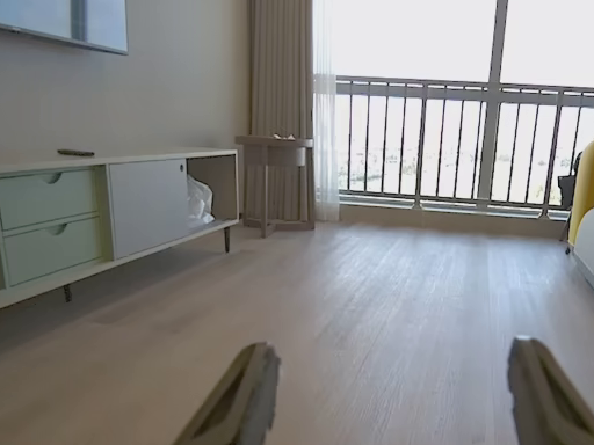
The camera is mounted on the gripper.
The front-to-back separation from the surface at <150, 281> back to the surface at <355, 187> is 1.42 meters.
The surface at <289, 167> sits 3.37 meters from the camera.
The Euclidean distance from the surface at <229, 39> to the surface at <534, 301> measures 2.21 meters.
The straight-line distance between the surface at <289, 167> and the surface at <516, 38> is 1.52 meters.
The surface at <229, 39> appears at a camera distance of 3.33 meters.
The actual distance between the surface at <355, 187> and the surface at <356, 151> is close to 0.23 meters.
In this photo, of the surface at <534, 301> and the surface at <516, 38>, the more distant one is the surface at <516, 38>.
